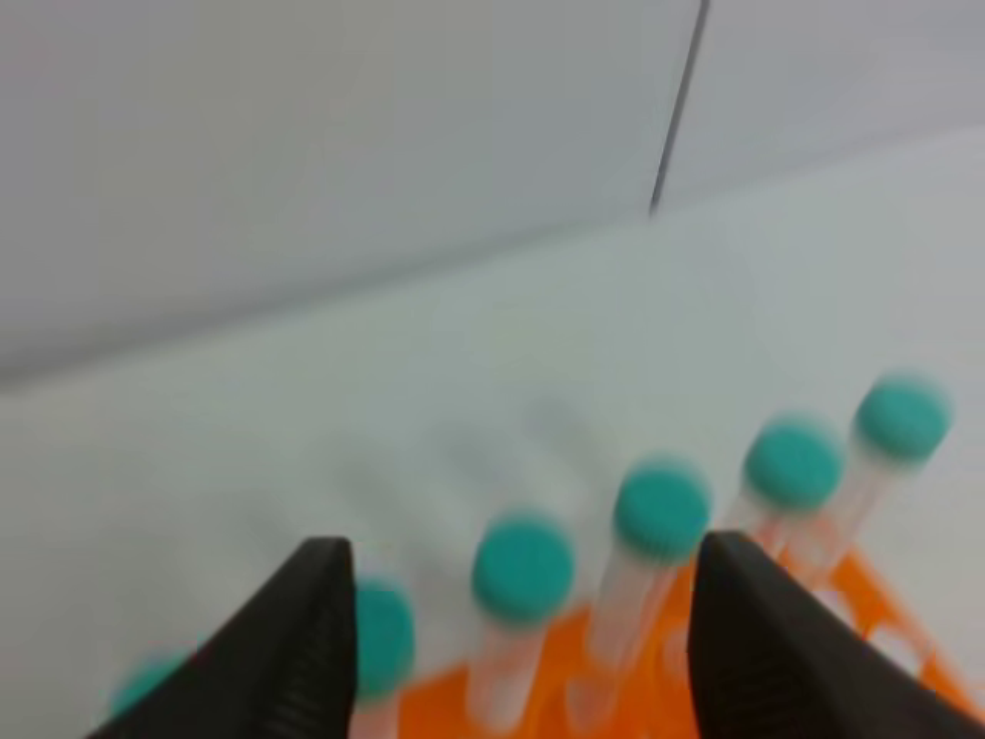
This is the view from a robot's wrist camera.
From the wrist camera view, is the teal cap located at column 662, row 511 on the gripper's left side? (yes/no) no
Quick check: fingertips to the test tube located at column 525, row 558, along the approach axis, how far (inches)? The test tube located at column 525, row 558: 2.6 in.
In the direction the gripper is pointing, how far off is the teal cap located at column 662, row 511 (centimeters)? 8.1 cm along the approach axis.
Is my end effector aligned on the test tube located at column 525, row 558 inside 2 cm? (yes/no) no
